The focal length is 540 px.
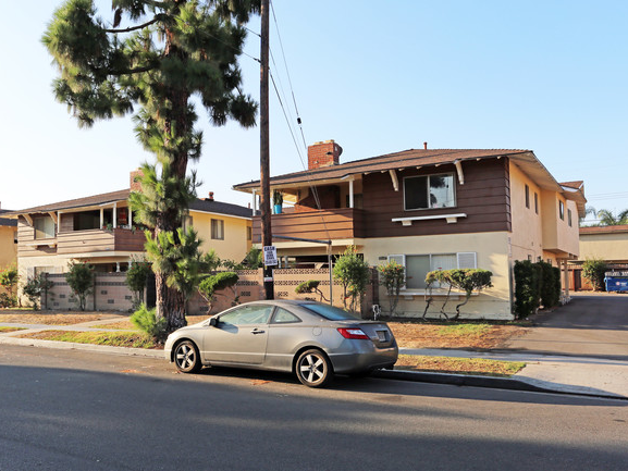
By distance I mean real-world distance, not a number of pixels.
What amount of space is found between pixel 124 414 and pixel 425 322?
42.2ft

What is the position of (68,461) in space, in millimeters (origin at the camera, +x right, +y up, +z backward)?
(-2287, -2106, -4986)

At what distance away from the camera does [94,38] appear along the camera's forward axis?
12529 mm

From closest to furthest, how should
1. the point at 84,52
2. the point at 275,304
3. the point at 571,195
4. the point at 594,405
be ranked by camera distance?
the point at 594,405, the point at 275,304, the point at 84,52, the point at 571,195

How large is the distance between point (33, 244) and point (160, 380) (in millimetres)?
25880

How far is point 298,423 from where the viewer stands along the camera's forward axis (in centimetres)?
642

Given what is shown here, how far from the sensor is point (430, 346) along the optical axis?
13.1 meters

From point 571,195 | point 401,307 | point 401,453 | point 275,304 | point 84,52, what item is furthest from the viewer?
point 571,195

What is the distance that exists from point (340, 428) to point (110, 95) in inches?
479

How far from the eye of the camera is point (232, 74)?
15186mm

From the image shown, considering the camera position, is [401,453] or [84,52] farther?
[84,52]

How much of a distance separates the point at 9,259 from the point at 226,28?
94.6ft

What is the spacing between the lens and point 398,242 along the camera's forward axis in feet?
66.4

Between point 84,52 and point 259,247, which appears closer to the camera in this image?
point 84,52

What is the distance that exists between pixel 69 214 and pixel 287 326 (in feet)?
84.2

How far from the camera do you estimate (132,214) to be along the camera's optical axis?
2892 cm

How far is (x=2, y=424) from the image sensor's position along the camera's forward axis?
245 inches

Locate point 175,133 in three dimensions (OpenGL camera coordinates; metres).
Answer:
(-3.53, 2.61, -13.76)

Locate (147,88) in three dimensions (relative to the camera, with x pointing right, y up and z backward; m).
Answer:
(-4.54, 4.00, -14.66)

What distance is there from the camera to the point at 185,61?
13.6m

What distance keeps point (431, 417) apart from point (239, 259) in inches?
1074

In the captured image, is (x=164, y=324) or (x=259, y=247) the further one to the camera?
(x=259, y=247)

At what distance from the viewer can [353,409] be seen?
7.20m
